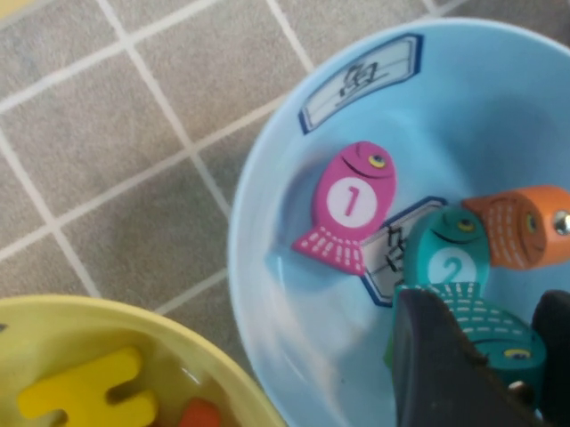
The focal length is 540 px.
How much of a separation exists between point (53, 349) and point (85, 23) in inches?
3.94

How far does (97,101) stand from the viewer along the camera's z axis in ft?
0.557

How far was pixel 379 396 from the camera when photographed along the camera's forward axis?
0.550 ft

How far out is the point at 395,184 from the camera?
0.536ft

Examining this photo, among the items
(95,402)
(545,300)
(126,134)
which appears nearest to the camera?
(545,300)

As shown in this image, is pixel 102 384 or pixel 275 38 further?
pixel 275 38

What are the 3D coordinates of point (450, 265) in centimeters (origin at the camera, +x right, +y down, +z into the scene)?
(4.9, 1.4, 16.2)

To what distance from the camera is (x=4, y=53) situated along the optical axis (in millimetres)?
168

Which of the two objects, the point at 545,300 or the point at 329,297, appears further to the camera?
the point at 329,297

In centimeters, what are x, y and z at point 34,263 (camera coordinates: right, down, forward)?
(-7.6, 1.3, 16.4)

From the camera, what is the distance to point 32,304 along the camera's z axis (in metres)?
0.117

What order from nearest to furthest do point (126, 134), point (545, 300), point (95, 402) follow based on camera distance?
1. point (545, 300)
2. point (95, 402)
3. point (126, 134)

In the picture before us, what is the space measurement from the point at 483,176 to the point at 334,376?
7.9cm

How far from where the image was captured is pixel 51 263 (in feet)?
0.539

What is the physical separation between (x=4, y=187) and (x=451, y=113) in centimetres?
13.7

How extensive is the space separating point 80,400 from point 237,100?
10.0 centimetres

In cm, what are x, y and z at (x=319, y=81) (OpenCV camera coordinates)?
(0.8, -3.3, 13.1)

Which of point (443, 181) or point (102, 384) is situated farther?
point (443, 181)

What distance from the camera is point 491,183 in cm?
17.5

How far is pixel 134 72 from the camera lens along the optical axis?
0.172 meters

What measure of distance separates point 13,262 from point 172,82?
0.240ft

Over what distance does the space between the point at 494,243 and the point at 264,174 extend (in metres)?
0.073

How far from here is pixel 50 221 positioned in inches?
6.51
